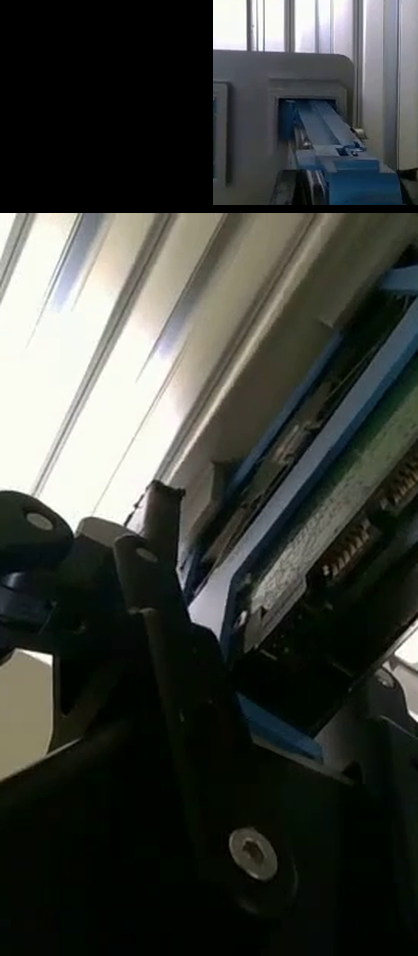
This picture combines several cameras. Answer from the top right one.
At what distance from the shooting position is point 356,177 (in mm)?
122

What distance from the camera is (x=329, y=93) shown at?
22.9 centimetres

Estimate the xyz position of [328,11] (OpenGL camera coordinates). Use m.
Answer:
(0.008, 0.054, -0.244)

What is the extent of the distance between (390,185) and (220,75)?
0.14 meters

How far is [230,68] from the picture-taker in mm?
235

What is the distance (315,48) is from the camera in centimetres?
24.4

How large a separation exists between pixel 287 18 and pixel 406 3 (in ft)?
0.24

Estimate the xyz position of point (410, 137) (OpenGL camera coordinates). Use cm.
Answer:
(5.7, -2.1, -25.7)

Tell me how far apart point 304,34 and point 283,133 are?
0.192ft

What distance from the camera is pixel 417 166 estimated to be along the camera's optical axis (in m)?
0.26

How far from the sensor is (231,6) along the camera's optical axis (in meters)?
0.24

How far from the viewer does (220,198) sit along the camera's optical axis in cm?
24.4

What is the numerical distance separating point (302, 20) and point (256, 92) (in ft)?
0.16

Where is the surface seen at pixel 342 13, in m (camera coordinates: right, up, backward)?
(0.016, 0.053, -0.244)

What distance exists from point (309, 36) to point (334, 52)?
17mm

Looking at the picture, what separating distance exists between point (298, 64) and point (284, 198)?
0.12 m

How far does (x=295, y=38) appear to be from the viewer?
0.24m

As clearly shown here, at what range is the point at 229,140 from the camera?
0.784ft
